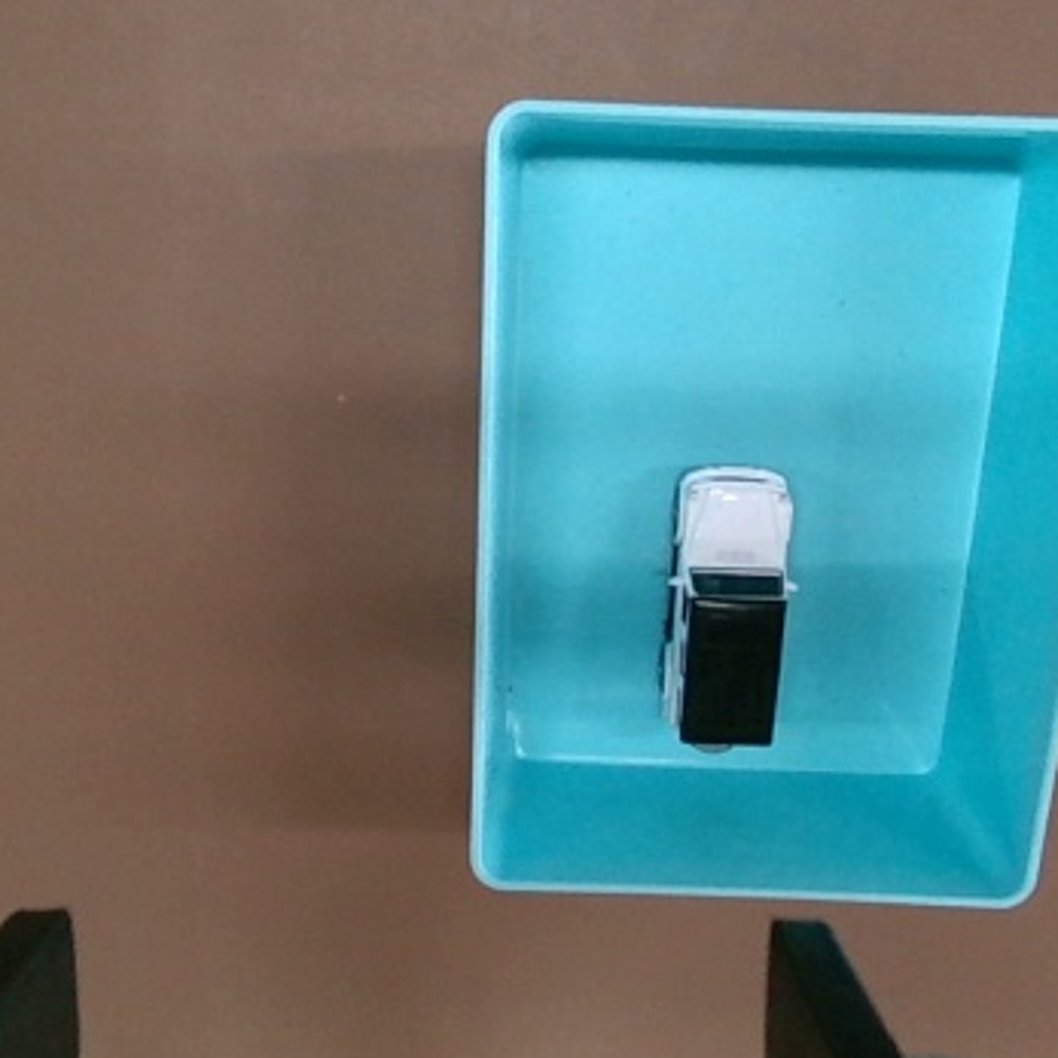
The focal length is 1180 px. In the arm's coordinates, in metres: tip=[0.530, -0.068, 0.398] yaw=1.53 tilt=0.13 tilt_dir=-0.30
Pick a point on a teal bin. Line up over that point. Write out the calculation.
Teal bin: at (873, 309)
Spot straight below the gripper: (502, 472)
Offset right in the image ≈ 0.166 m
Offset up in the image ≈ 0.060 m
Image right, in the arm's axes = (cos(yaw), sin(yaw)) = (cos(1.53), sin(1.53)) = (0.041, 0.999)
Image up, in the arm's axes = (-sin(yaw), cos(yaw)) = (-0.999, 0.041)
Move = offset right · image right + offset up · image up = 0.166 · (0.041, 0.999) + 0.060 · (-0.999, 0.041) = (-0.053, 0.168) m
Goal = tip + move = (0.530, -0.068) + (-0.053, 0.168) = (0.477, 0.100) m
Length of the move = √((-0.053)² + 0.168²) = 0.176 m
Lined up already (within 0.02 m)? 0.176 ≥ 0.02, so no
